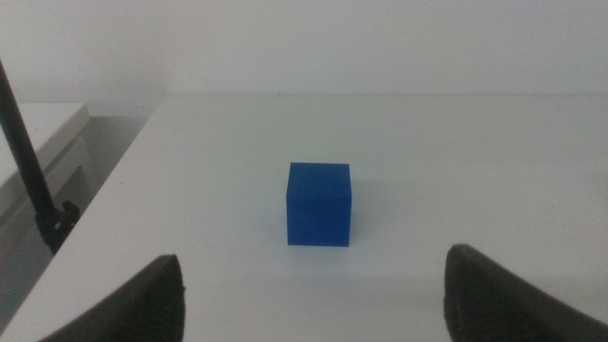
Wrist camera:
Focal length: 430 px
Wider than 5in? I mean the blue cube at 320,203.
Nope
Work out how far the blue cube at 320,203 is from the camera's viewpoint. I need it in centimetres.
Its depth is about 32.8cm.
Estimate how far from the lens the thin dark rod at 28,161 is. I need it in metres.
Maybe 0.433m.
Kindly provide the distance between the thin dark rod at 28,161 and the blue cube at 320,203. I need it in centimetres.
Close to 31.0cm.
